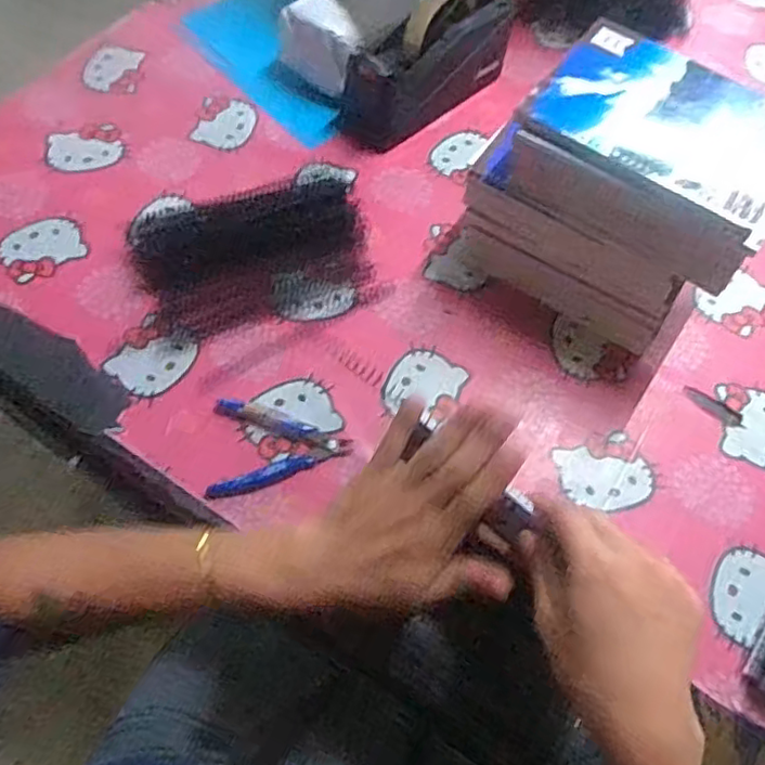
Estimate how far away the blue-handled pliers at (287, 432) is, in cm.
56.3
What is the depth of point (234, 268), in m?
0.649
